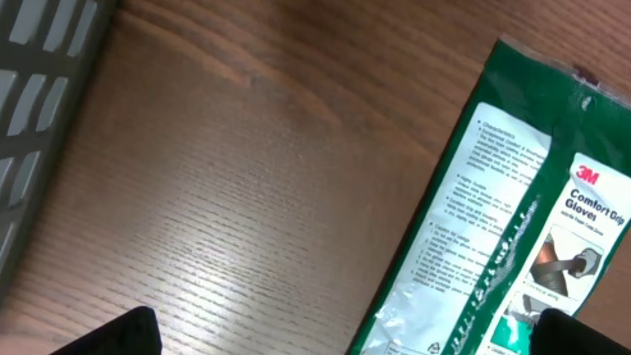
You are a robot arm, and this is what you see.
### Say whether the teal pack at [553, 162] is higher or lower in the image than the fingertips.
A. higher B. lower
A. higher

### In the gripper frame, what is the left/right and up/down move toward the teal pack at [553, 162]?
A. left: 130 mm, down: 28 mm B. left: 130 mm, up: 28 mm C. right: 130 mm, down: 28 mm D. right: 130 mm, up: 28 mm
C. right: 130 mm, down: 28 mm

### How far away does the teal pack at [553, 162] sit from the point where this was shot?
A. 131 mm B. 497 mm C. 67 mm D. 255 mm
D. 255 mm

